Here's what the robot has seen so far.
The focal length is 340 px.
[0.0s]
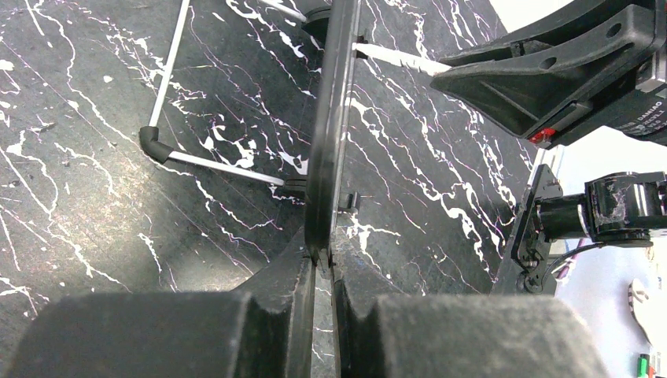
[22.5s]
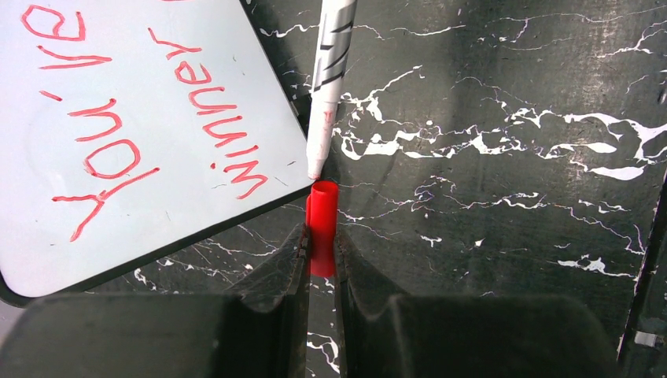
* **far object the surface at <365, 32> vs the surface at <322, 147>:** the surface at <365, 32>
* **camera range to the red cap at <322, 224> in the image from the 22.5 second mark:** 134mm
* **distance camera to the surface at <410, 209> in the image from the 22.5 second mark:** 272mm
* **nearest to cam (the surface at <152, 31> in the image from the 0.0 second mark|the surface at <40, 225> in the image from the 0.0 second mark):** the surface at <40, 225> in the image from the 0.0 second mark
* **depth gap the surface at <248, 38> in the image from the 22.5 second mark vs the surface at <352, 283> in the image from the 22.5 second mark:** 192mm
